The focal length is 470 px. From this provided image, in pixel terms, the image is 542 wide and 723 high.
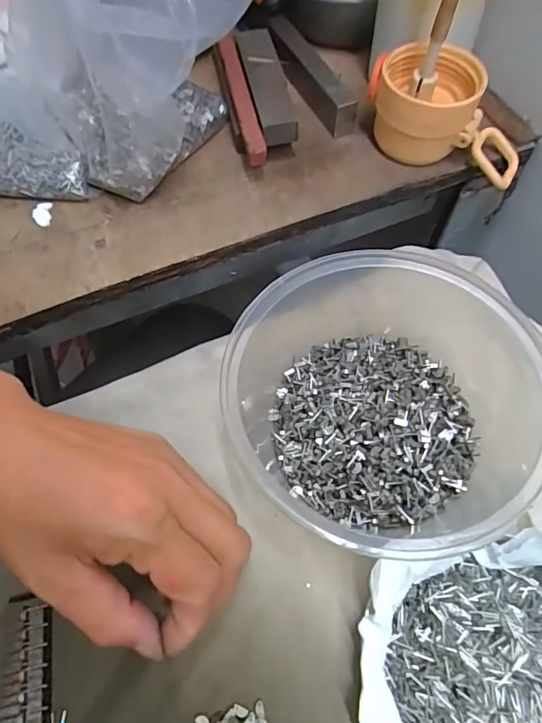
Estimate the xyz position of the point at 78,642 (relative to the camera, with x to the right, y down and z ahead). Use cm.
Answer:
(-8.8, 12.9, 21.4)

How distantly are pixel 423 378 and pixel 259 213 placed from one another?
14.6 centimetres

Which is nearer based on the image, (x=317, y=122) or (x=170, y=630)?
(x=170, y=630)

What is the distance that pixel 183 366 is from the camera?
295 millimetres

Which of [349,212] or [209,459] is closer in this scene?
[209,459]

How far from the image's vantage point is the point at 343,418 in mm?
240

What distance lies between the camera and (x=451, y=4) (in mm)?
259

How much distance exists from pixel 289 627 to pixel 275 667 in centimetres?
1.7

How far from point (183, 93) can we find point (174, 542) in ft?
0.97

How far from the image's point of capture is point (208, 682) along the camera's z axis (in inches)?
8.22

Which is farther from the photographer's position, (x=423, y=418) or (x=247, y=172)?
(x=247, y=172)

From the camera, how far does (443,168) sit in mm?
317

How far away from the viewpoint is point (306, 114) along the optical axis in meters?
0.34

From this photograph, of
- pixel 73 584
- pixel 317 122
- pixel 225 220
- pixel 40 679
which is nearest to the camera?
pixel 73 584

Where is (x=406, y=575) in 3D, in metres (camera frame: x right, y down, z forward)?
(0.057, 0.090, 0.197)

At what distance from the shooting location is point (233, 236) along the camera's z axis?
0.969 ft

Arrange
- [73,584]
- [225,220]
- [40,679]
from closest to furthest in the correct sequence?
[73,584]
[40,679]
[225,220]

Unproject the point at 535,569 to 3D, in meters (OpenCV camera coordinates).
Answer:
(0.127, 0.100, 0.224)

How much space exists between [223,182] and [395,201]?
0.390 feet

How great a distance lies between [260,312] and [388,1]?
0.25 metres

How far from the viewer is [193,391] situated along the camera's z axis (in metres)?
0.27

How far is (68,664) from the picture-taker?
211mm

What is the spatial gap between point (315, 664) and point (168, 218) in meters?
0.26
